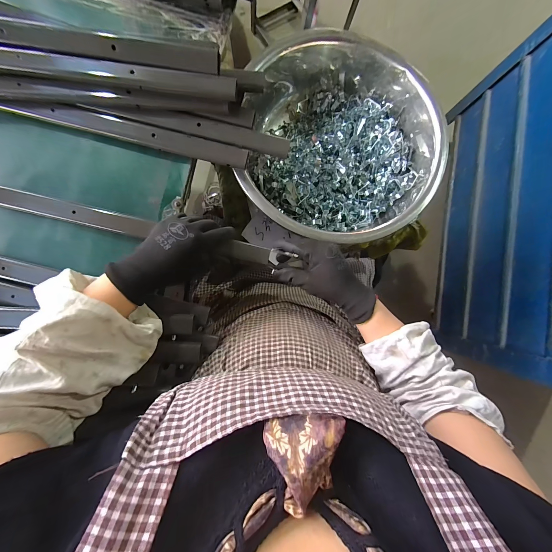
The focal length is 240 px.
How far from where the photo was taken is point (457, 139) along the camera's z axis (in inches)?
39.75

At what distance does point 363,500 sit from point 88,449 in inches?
9.56

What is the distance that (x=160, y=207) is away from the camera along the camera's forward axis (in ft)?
1.210

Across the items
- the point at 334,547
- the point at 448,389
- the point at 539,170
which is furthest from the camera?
the point at 539,170

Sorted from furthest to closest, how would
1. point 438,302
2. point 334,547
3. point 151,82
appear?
point 438,302 > point 151,82 > point 334,547

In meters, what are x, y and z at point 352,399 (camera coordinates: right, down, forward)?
(0.063, 0.101, 0.200)

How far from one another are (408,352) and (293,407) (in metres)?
0.204

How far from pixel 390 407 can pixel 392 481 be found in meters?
0.064

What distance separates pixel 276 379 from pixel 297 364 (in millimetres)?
100

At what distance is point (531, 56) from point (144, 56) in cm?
109.9

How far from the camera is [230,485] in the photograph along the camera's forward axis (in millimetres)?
163

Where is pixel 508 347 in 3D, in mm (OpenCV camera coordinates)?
(649, 199, 679)

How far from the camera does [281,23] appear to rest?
1174 millimetres

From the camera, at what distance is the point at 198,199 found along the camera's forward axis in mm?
1089

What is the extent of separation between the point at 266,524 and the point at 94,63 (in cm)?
53.3

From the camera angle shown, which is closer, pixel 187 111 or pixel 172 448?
pixel 172 448

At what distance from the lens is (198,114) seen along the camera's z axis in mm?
360

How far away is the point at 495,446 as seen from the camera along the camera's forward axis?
25.1cm

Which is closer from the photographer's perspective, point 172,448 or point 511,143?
point 172,448

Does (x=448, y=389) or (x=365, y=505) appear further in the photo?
(x=448, y=389)

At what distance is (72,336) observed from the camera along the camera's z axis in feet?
0.791

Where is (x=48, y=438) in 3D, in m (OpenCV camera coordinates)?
(-0.222, 0.158, 0.238)

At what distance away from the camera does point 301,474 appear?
0.148m
